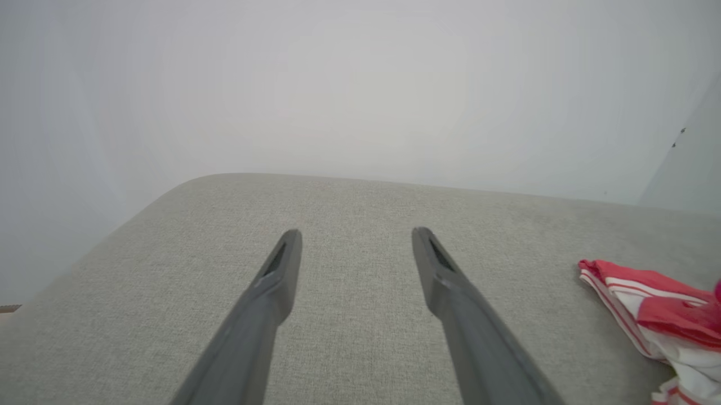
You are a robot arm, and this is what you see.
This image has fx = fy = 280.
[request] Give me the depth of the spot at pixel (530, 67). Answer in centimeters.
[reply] 54.0 centimeters
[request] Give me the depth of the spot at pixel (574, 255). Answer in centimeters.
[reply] 31.8 centimeters
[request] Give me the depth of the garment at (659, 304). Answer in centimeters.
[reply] 20.2 centimeters
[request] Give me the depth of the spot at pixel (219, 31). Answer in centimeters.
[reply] 50.6 centimeters
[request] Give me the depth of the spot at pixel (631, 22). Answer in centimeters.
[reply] 49.5 centimeters
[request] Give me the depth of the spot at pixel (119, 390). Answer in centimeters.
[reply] 18.1 centimeters
